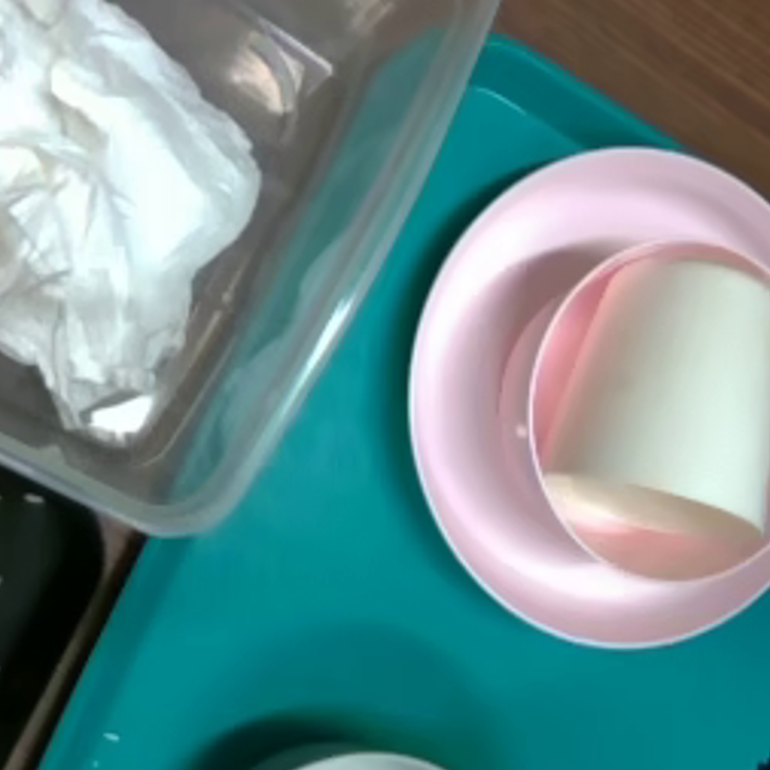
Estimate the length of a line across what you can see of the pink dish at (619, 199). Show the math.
Real size ≈ 18.8 cm
Edges: (630, 150), (630, 646)
Size in pixels = 646 - 150 = 496 px
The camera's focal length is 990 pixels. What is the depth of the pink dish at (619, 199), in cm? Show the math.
Distance from the camera = focal length * real size / size in pixels = 990 * 18.8 / 496 = 37.5 cm
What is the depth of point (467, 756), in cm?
38.0
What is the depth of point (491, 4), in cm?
26.1
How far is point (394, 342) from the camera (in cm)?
36.6
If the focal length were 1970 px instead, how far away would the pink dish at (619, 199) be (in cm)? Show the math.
Distance from the camera = focal length * real size / size in pixels = 1970 * 18.8 / 496 = 74.7 cm
